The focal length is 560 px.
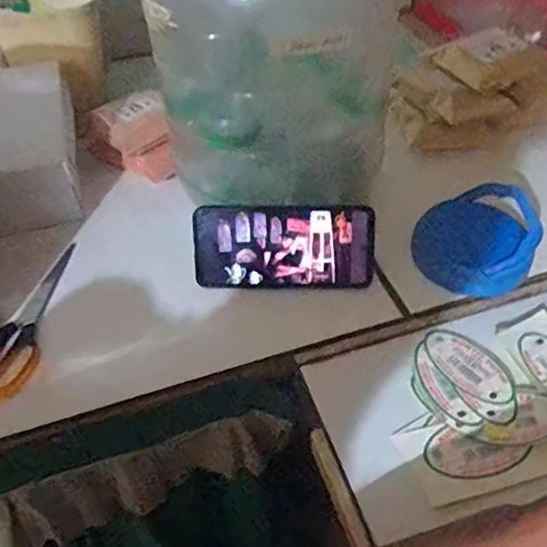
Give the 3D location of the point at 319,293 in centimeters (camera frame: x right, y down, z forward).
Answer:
(4.3, 1.8, 52.5)

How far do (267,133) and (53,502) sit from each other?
14.11 inches

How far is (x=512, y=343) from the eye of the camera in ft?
1.587

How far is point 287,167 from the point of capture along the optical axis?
0.527m

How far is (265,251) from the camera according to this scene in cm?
51.8

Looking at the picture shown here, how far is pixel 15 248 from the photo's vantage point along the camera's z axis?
0.614 metres

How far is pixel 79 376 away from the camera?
0.481 metres

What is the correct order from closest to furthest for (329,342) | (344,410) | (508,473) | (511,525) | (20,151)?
1. (511,525)
2. (508,473)
3. (344,410)
4. (329,342)
5. (20,151)

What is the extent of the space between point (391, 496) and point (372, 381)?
0.095 m

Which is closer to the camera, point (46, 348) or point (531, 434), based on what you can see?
point (531, 434)

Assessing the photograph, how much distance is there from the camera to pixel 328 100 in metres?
0.479

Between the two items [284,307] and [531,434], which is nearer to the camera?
[531,434]

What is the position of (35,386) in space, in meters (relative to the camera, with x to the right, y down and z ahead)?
(-0.195, 0.092, 0.474)

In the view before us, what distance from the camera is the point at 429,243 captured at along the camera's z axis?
0.562m

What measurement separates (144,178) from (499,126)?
1.382 feet

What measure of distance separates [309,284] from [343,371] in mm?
91

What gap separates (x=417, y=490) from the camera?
0.406 meters

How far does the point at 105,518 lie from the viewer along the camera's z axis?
50.3 centimetres

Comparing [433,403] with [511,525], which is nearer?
[511,525]

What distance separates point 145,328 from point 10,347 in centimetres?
11.3

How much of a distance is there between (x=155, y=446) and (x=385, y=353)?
0.211m

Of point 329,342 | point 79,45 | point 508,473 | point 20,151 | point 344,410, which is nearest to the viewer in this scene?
point 508,473

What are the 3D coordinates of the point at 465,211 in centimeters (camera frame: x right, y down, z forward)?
(19.2, -6.2, 55.5)
